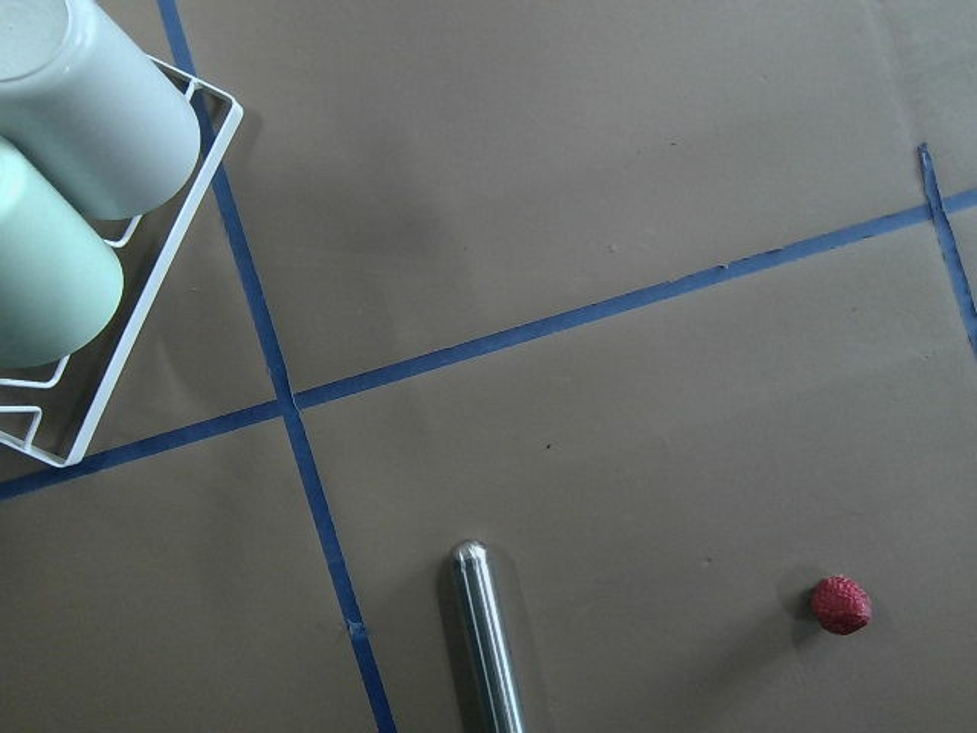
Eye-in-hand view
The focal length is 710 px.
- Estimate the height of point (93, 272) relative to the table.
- 10 centimetres
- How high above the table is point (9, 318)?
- 12 centimetres
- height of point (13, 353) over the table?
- 10 centimetres
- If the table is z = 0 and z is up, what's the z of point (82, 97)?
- 15 centimetres
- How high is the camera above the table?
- 41 centimetres
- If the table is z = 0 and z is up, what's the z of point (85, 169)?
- 12 centimetres
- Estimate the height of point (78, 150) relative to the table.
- 13 centimetres
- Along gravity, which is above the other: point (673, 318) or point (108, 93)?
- point (108, 93)
